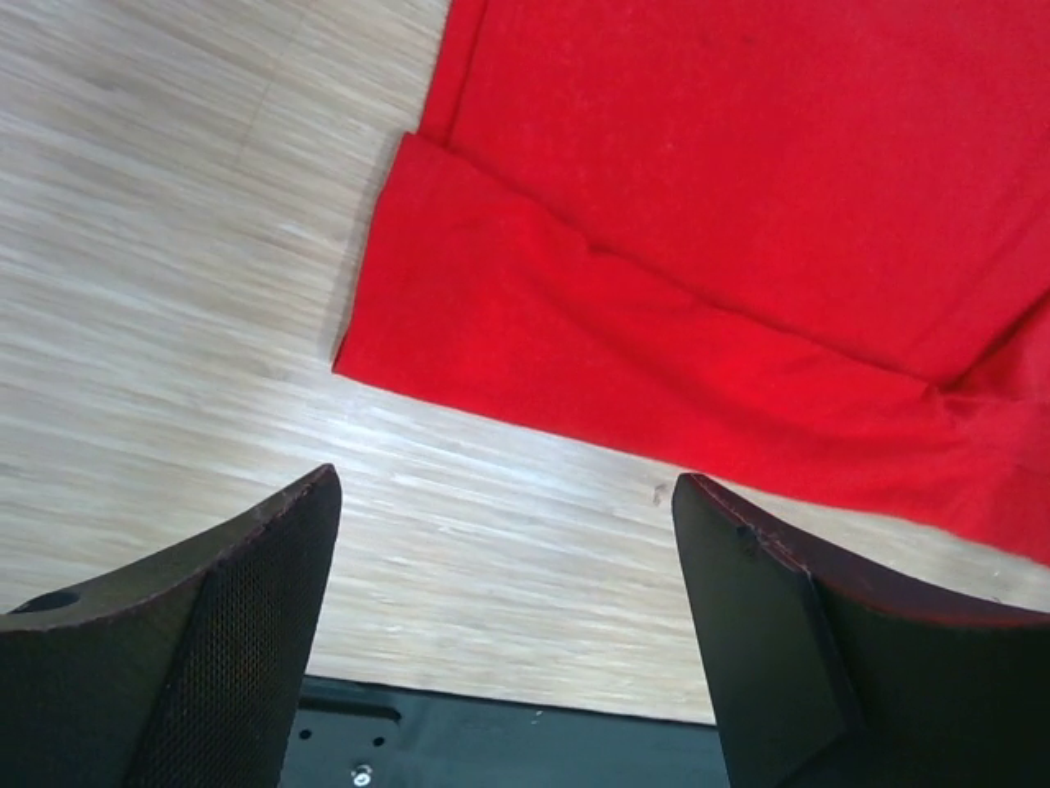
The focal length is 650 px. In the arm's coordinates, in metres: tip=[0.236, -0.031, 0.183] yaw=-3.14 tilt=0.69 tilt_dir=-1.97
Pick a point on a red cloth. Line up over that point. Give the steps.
Red cloth: at (730, 238)
Where the gripper would land: (406, 350)
Gap right in the picture: about 0.173 m
Gap up in the picture: about 0.052 m
Picture right, in the arm's axes = (cos(yaw), sin(yaw)) = (cos(-3.14), sin(-3.14)) = (-1.000, -0.002)
Picture up, in the arm's axes = (-sin(yaw), cos(yaw)) = (0.002, -1.000)
Move = gap right * picture right + gap up * picture up = 0.173 * (-1.000, -0.002) + 0.052 * (0.002, -1.000) = (-0.173, -0.052) m
Target = tip + move = (0.236, -0.031) + (-0.173, -0.052) = (0.063, -0.083) m
Length of the move = sqrt((-0.173)^2 + (-0.052)^2) = 0.181 m
Lined up before moving (within 0.02 m)? 0.181 >= 0.02, so no
